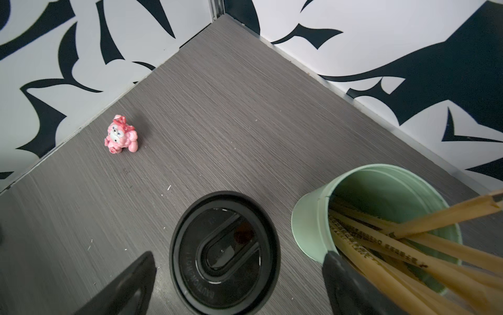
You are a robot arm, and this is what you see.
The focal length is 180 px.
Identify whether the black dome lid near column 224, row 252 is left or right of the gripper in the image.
left
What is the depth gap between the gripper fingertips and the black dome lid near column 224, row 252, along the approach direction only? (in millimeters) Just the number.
26
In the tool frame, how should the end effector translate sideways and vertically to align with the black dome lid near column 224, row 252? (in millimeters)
left by 14, then down by 29
